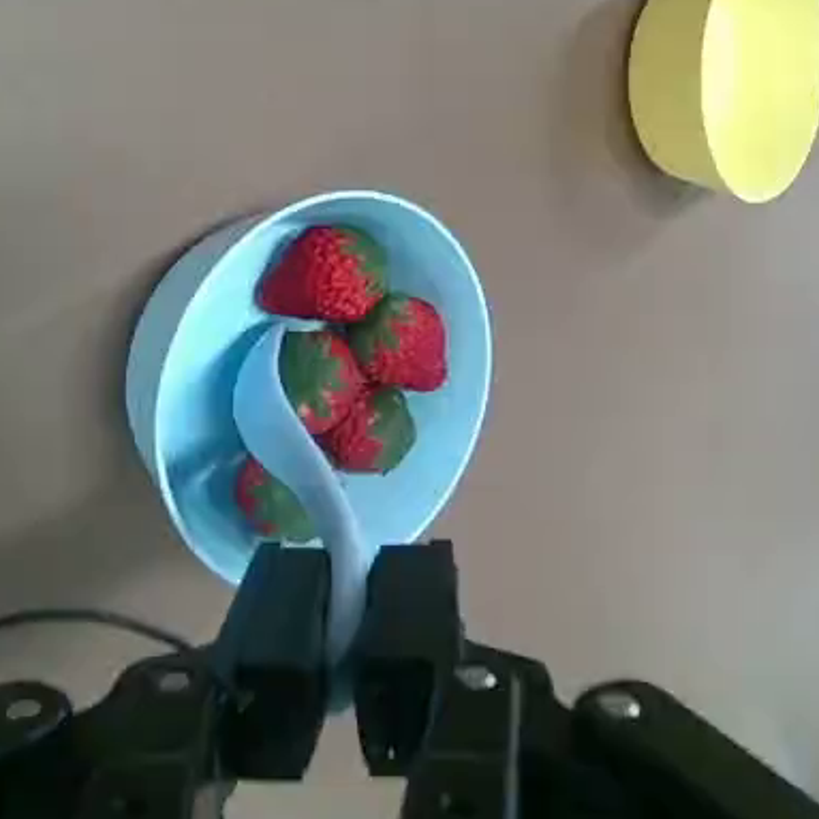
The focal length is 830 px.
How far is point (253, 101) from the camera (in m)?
0.258
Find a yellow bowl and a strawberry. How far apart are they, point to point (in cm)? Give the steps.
Yellow bowl: at (730, 37), depth ≈ 42.0 cm
Strawberry: at (326, 276), depth ≈ 24.4 cm
Offset in the image plane ≈ 23.1 cm
Depth offset = 42.0 - 24.4 = 17.6 cm
Total distance = sqrt(offset in the image plane^2 + depth offset^2) = sqrt(23.1^2 + 17.6^2) = 29.0 cm
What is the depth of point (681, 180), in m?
0.423
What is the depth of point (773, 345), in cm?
52.1
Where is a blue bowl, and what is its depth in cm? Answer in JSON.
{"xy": [202, 441], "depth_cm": 25.5}
